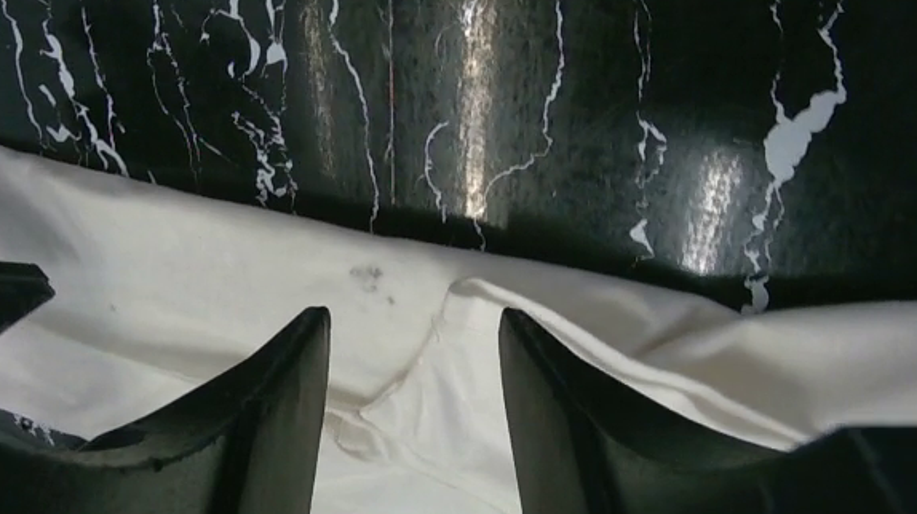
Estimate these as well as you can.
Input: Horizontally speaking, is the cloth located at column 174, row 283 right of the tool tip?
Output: nope
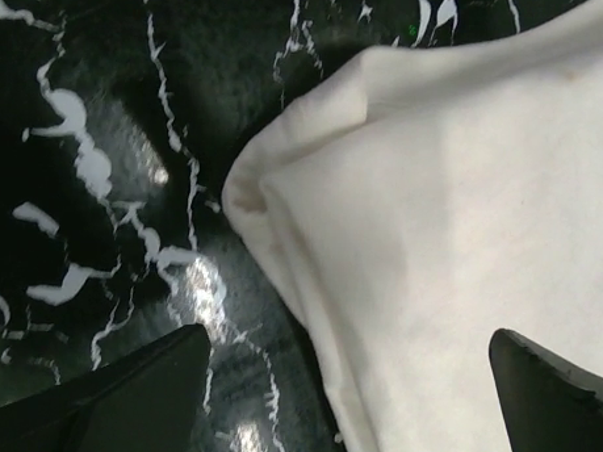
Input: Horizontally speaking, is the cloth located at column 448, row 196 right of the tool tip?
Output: yep
